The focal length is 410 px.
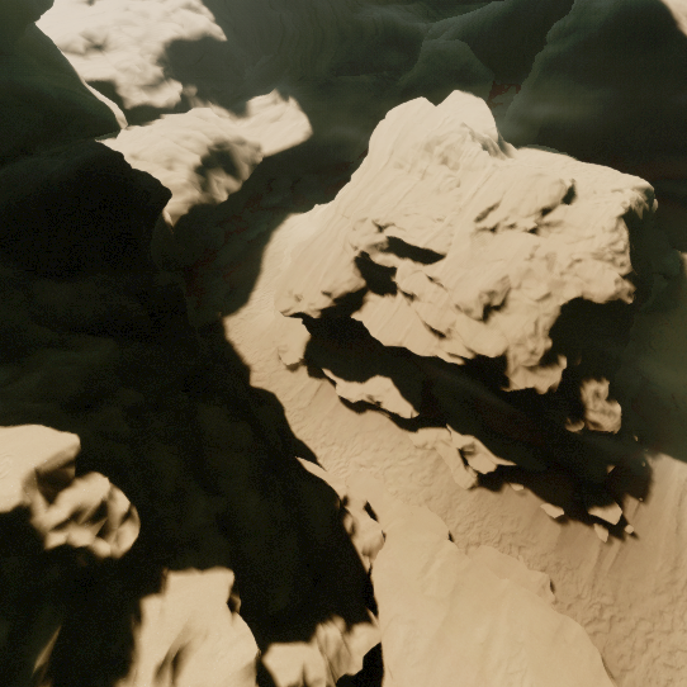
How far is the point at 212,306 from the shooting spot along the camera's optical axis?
2484 cm

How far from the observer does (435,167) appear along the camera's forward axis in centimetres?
1985

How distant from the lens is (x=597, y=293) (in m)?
16.2

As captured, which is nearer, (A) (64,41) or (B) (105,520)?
(B) (105,520)

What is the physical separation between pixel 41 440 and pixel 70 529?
1.77 metres

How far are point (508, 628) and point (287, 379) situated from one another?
13.1 meters

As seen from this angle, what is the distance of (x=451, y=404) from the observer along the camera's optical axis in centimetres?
1730

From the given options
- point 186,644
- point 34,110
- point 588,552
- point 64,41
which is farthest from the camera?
point 64,41

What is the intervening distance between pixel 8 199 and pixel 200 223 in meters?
12.8

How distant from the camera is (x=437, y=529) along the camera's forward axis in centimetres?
1475

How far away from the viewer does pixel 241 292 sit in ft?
86.0

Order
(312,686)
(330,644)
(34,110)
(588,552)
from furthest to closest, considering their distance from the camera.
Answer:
(34,110) > (588,552) > (330,644) > (312,686)

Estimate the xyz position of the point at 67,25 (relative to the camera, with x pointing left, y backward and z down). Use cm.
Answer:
(2058, -2886, -2364)

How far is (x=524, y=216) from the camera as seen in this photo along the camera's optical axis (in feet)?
57.7

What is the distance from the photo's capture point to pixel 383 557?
12306 mm

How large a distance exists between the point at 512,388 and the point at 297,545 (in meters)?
9.45

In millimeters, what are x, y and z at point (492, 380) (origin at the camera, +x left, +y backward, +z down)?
(-5489, -15473, 1383)

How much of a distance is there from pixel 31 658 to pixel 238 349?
57.0ft

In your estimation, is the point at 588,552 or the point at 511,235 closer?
the point at 588,552

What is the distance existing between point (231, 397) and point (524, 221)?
13.9m

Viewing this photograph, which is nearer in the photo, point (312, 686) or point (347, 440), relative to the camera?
point (312, 686)

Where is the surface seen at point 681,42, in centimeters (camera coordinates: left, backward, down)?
(-2209, -2790, -1981)

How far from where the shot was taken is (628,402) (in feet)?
56.7
